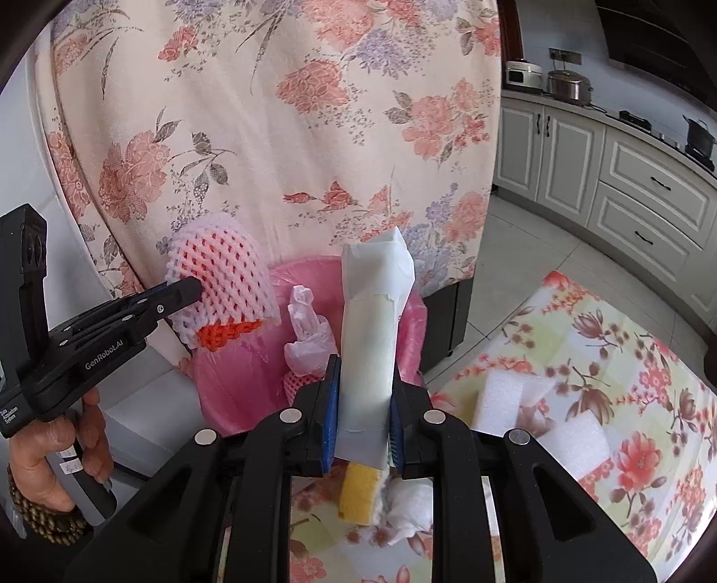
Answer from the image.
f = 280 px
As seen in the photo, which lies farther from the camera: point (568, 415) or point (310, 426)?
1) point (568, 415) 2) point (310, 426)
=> 1) point (568, 415)
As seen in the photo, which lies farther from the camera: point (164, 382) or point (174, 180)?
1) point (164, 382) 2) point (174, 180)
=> 1) point (164, 382)
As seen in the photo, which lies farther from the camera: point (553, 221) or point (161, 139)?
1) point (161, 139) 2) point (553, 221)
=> 2) point (553, 221)
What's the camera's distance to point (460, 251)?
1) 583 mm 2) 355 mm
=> 1) 583 mm
